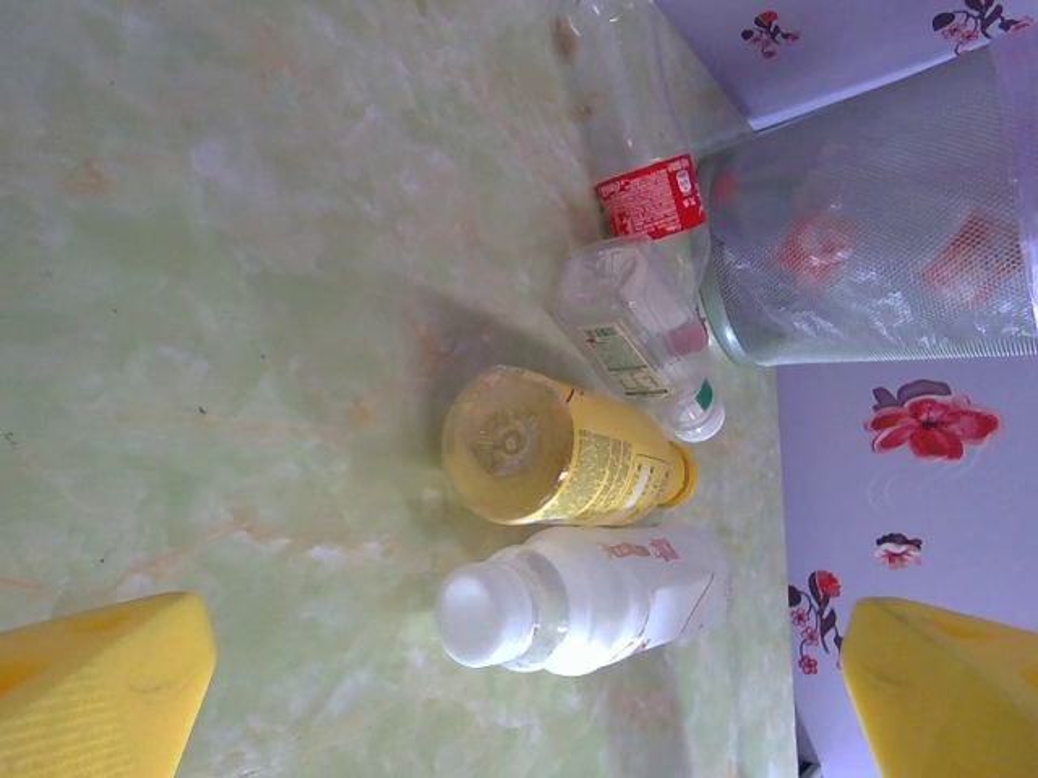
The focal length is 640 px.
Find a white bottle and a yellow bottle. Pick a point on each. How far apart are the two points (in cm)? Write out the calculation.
White bottle: at (592, 600), depth ≈ 27.4 cm
Yellow bottle: at (560, 454), depth ≈ 24.6 cm
Gap across the image ≈ 6.8 cm
Depth gap = 27.4 − 24.6 = 2.8 cm
Total distance = √(gap across the image² + depth gap²) = √(6.8² + 2.8²) = 7.4 cm
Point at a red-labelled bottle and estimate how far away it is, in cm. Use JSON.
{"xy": [649, 195], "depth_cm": 40.2}
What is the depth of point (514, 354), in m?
0.349
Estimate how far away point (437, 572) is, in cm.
29.0
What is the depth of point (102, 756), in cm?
7.3
